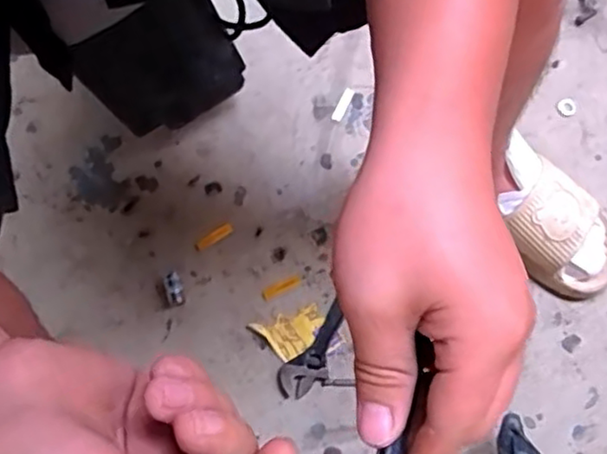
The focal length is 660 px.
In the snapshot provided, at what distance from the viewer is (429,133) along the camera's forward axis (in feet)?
0.81

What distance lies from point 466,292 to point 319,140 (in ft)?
2.21

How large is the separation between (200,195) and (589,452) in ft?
1.89

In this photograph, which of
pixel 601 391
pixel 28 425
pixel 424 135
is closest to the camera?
pixel 28 425

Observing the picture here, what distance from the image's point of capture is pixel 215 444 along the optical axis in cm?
23.6

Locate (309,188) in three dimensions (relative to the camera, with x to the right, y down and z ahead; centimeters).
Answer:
(0.8, -5.2, 87.6)

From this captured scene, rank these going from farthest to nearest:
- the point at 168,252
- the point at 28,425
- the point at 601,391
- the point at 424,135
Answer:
the point at 168,252
the point at 601,391
the point at 424,135
the point at 28,425

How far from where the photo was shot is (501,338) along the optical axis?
9.20 inches

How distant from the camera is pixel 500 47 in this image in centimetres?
26.9

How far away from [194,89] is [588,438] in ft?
2.07

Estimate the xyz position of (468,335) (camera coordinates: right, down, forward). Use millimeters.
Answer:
(59, 38, 231)

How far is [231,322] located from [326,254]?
0.15 metres

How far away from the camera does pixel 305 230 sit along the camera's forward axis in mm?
855

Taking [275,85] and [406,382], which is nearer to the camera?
[406,382]

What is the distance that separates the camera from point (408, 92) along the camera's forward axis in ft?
0.82

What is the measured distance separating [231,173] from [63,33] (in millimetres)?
389

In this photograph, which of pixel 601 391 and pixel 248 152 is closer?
pixel 601 391

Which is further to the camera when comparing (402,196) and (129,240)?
(129,240)

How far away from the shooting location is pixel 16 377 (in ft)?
0.79

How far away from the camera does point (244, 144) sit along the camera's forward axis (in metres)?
0.90

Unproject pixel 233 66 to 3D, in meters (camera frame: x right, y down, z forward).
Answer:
(-0.086, -0.199, 0.815)

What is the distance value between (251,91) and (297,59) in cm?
7.8

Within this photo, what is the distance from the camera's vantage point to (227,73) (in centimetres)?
81.0
